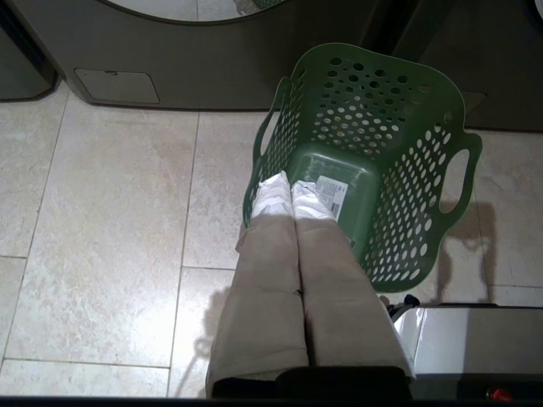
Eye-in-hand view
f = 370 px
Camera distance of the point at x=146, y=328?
The point at x=146, y=328 sits about 73.0 centimeters away.
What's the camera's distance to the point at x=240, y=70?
Somewhere near 76.2 centimeters.
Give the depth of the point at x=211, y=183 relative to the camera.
It's 84.3 centimeters away.
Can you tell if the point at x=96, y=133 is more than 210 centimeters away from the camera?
nope
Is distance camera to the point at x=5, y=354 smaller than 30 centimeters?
nope
